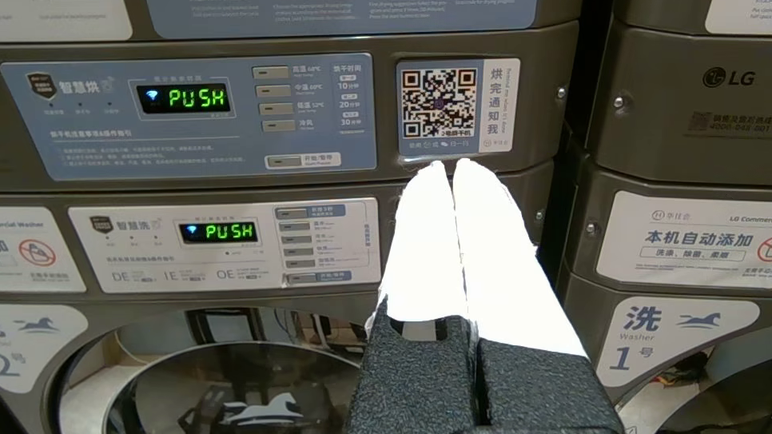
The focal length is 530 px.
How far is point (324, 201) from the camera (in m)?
0.479
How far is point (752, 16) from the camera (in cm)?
38.3
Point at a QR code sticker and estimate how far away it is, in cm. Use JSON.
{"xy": [439, 90], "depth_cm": 43.0}
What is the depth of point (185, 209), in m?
0.474
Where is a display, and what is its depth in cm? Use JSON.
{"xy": [180, 98], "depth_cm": 41.6}
